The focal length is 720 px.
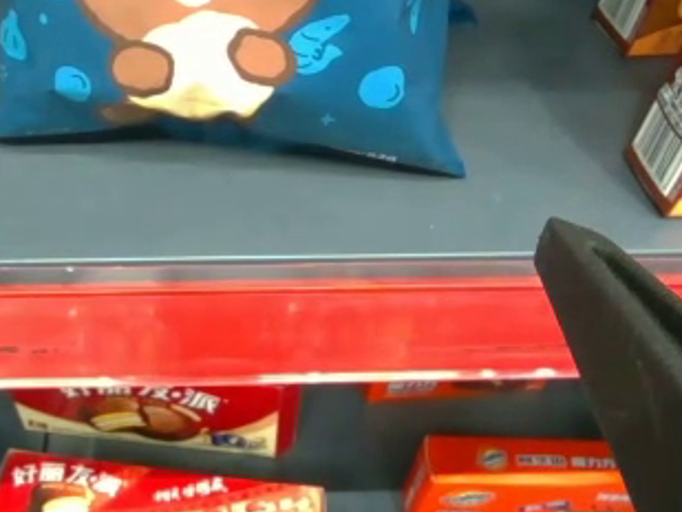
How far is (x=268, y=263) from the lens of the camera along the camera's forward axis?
267mm

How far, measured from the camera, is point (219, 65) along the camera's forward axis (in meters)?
0.256

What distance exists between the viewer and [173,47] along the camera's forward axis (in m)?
0.250

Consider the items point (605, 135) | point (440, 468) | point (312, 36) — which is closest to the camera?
point (312, 36)

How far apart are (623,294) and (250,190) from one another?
19.7 centimetres

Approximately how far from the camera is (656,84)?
14.47 inches

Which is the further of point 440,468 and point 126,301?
point 440,468

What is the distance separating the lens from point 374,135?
286 millimetres

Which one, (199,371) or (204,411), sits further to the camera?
(204,411)

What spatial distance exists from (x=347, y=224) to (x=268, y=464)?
427 mm

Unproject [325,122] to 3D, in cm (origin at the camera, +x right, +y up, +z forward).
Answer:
(-0.7, 5.1, 27.9)

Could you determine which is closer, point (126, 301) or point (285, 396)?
point (126, 301)

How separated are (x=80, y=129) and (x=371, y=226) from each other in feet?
0.401

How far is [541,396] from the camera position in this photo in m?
0.704

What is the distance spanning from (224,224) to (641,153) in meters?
0.170

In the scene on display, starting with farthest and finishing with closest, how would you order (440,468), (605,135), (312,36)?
1. (440,468)
2. (605,135)
3. (312,36)

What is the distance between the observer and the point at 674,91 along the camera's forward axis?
0.955 feet

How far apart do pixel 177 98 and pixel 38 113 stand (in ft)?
0.197

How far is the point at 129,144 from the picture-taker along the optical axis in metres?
0.296

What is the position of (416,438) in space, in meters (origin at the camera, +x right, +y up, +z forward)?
(0.065, -0.167, 0.681)

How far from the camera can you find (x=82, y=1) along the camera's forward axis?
0.788 ft

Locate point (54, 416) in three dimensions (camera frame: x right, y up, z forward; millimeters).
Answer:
(-261, -146, 624)

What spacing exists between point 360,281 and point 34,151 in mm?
145
